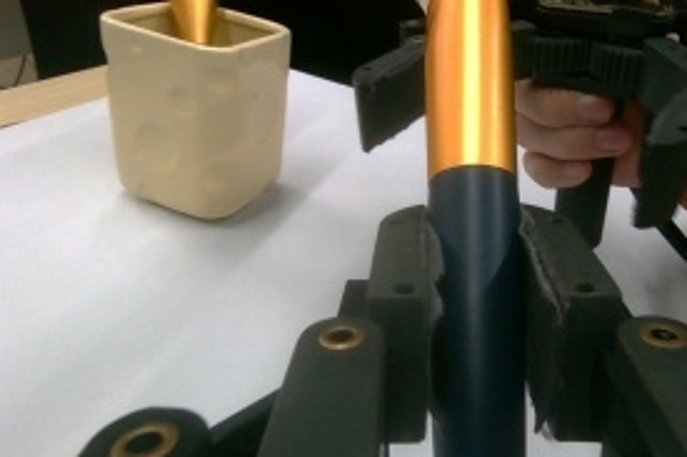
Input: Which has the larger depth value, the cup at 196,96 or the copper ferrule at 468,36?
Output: the cup
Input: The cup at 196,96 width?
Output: 95 millimeters
